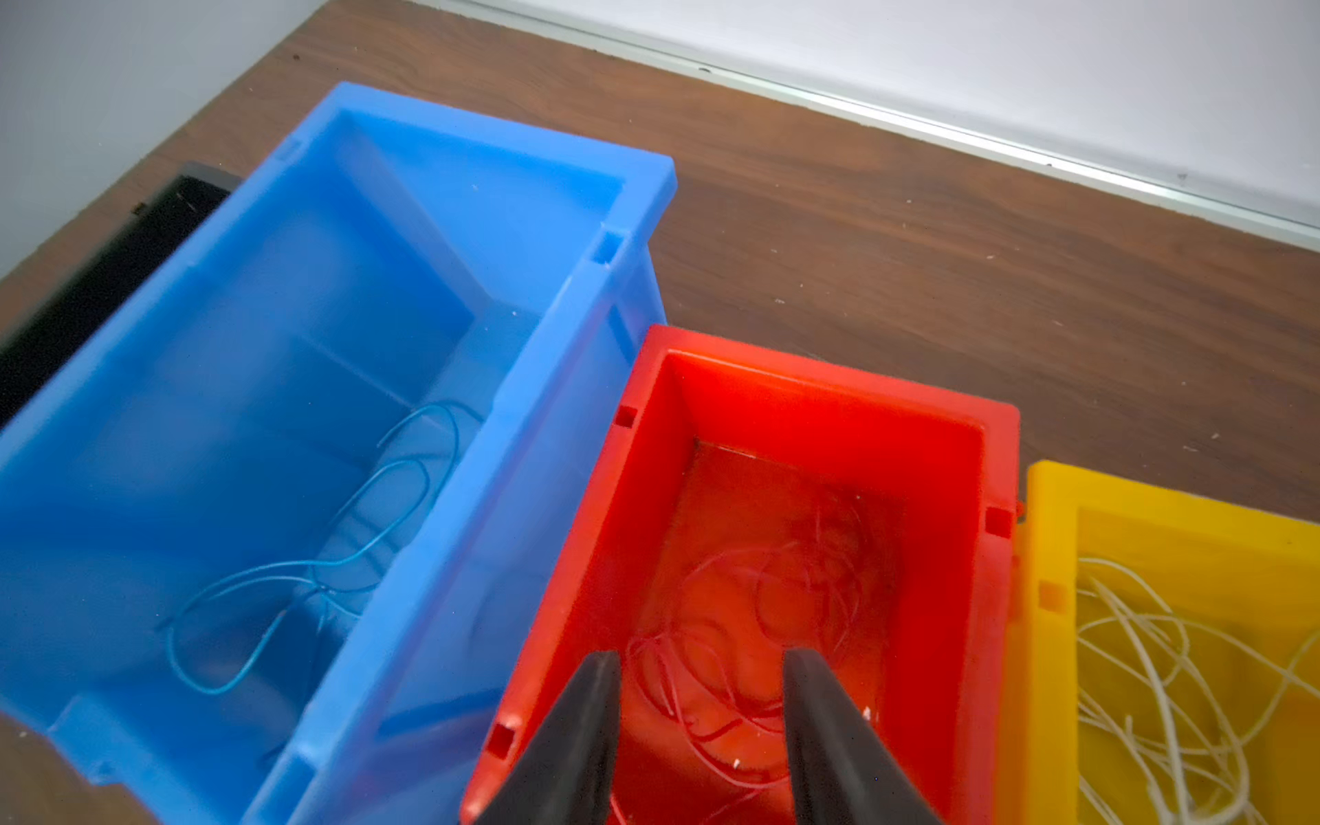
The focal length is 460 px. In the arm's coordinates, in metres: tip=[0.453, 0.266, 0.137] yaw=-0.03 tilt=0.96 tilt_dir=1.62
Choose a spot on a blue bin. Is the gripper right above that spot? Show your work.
Blue bin: at (419, 273)
Going straight down, the gripper lands at: (709, 680)
Error right in the picture ≈ -0.142 m
Error up in the picture ≈ 0.169 m
Picture right, in the arm's axes = (cos(yaw), sin(yaw)) = (cos(-0.03), sin(-0.03)) = (1.000, -0.030)
Picture up, in the arm's axes = (-sin(yaw), cos(yaw)) = (0.030, 1.000)
Move = error right * picture right + error up * picture up = -0.142 * (1.000, -0.030) + 0.169 * (0.030, 1.000) = (-0.137, 0.173) m
Goal = tip + move = (0.453, 0.266) + (-0.137, 0.173) = (0.316, 0.439) m
Length of the move = sqrt((-0.137)^2 + 0.173^2) = 0.221 m
Lined up (within 0.02 m)? 0.221 >= 0.02, so no
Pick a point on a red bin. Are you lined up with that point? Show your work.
Red bin: at (799, 505)
Going straight down, the gripper lands at: (709, 680)
Error right in the picture ≈ 0.042 m
Error up in the picture ≈ 0.066 m
Picture right, in the arm's axes = (cos(yaw), sin(yaw)) = (cos(-0.03), sin(-0.03)) = (1.000, -0.030)
Picture up, in the arm's axes = (-sin(yaw), cos(yaw)) = (0.030, 1.000)
Move = error right * picture right + error up * picture up = 0.042 * (1.000, -0.030) + 0.066 * (0.030, 1.000) = (0.044, 0.065) m
Goal = tip + move = (0.453, 0.266) + (0.044, 0.065) = (0.497, 0.331) m
Length of the move = sqrt(0.044^2 + 0.065^2) = 0.078 m
Lined up (within 0.02 m)? 0.078 >= 0.02, so no
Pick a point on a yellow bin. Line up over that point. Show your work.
Yellow bin: at (1180, 554)
Going straight down, the gripper lands at: (709, 680)
Error right in the picture ≈ 0.144 m
Error up in the picture ≈ 0.032 m
Picture right, in the arm's axes = (cos(yaw), sin(yaw)) = (cos(-0.03), sin(-0.03)) = (1.000, -0.030)
Picture up, in the arm's axes = (-sin(yaw), cos(yaw)) = (0.030, 1.000)
Move = error right * picture right + error up * picture up = 0.144 * (1.000, -0.030) + 0.032 * (0.030, 1.000) = (0.145, 0.028) m
Goal = tip + move = (0.453, 0.266) + (0.145, 0.028) = (0.598, 0.294) m
Length of the move = sqrt(0.145^2 + 0.028^2) = 0.148 m
Already lined up (within 0.02 m)? 0.148 >= 0.02, so no
